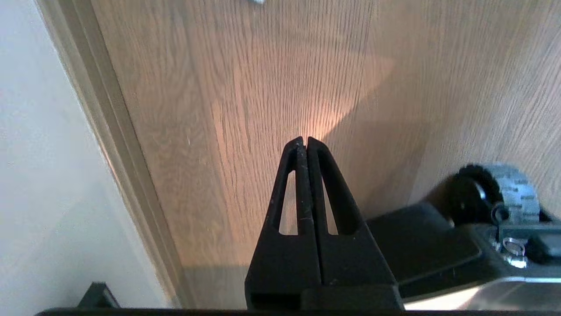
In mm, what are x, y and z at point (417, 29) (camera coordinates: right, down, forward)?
(187, -184, 389)

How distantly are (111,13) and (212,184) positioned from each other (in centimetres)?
31.0

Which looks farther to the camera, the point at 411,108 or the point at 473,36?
the point at 411,108

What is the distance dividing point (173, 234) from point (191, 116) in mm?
300

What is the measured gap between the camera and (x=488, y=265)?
1.036 ft

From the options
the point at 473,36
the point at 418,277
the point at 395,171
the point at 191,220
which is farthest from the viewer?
the point at 191,220

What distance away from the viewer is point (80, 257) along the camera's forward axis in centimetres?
38.7

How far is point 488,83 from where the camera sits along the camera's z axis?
1.415 ft

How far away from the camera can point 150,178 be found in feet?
1.76

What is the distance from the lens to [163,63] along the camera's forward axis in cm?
41.7

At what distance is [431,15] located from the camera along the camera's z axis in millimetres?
379

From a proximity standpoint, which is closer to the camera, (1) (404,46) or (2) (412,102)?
(1) (404,46)

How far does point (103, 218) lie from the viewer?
1.424ft

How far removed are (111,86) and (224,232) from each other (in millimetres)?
359

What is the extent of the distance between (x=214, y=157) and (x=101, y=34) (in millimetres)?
243

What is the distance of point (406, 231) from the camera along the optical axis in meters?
0.45

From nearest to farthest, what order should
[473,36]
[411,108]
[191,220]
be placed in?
[473,36] → [411,108] → [191,220]

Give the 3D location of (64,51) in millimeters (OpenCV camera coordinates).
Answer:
(-260, -135, 339)

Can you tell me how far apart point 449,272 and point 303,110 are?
0.29 metres

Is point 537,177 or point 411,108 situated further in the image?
point 537,177

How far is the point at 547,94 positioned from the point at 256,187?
49.9cm

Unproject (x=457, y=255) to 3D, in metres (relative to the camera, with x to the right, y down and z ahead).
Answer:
(0.211, 0.109, 0.338)

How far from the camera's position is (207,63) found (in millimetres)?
417
